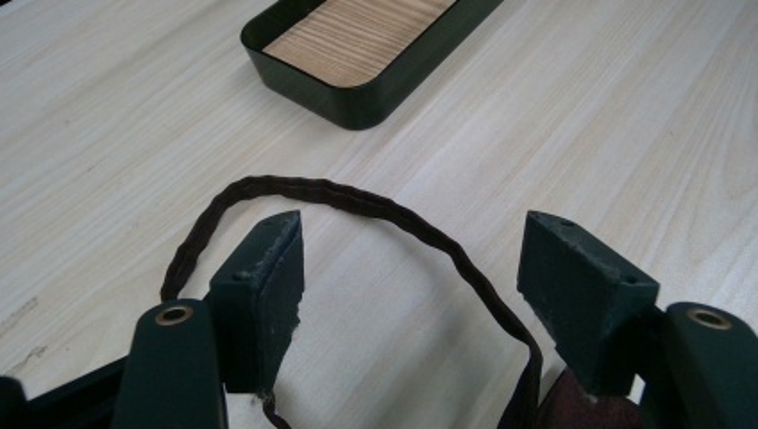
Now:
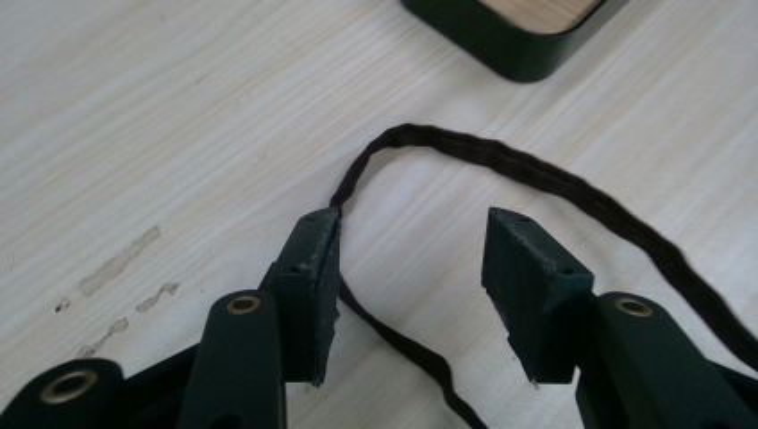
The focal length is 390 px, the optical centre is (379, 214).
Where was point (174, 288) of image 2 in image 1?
[42, 351]
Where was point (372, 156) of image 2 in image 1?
[228, 209]
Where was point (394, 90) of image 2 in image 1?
[252, 152]
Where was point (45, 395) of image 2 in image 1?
on the gripper
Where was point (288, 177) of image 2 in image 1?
[156, 238]
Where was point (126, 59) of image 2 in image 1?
[32, 160]
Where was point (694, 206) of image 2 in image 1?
[508, 210]
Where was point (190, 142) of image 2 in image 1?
[76, 220]
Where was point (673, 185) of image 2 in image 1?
[489, 195]
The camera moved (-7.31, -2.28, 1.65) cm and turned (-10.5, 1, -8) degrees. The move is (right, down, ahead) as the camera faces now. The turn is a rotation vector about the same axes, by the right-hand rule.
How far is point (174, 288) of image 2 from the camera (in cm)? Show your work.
In image 1: (42, 351)
Lens distortion: small
With the camera's turn undone = (42, 351) rotated by (10.5, -1, 8) degrees = (32, 230)
Disparity in x = 32 - 174 = -142 px
Pixels from centre = 32 - 379 = -347 px
Depth = (focal length * move right - pixels from centre * move ahead) / disparity = (390 * (-7.31) - (-347) * 1.65) / (-142) = (-2850.9 - (-572.55)) / (-142) = -2278.35 / (-142) = 16.0 cm
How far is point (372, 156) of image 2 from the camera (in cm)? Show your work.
In image 1: (228, 209)
Lens distortion: small
With the camera's turn undone = (228, 209) rotated by (10.5, -1, 8) degrees = (224, 114)
Disparity in x = 224 - 372 = -148 px
Pixels from centre = 224 - 379 = -155 px
Depth = (focal length * move right - pixels from centre * move ahead) / disparity = (390 * (-7.31) - (-155) * 1.65) / (-148) = (-2850.9 - (-255.75)) / (-148) = -2595.15 / (-148) = 17.5 cm
